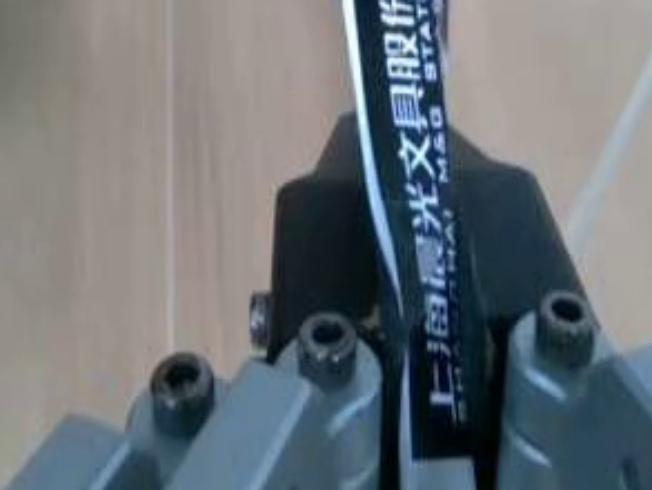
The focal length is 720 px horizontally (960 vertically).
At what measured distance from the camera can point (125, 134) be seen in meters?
0.326

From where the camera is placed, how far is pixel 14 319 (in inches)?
11.66

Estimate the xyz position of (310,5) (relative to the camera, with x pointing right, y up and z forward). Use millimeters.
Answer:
(-8, 90, 346)

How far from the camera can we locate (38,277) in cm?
30.3

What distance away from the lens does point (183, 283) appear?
297 millimetres

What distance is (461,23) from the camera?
33.5cm

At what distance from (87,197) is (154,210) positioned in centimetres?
3.2

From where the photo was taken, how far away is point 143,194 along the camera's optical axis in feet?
1.029

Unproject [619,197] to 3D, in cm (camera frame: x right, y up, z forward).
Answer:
(12.3, 1.5, 29.8)

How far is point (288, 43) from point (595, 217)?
0.495 feet

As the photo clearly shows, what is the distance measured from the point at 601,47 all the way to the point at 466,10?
6.4cm

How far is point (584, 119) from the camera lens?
312mm

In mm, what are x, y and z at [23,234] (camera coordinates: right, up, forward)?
(-133, 4, 310)

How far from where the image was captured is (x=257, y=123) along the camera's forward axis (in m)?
0.323

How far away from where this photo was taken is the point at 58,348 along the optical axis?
290 millimetres
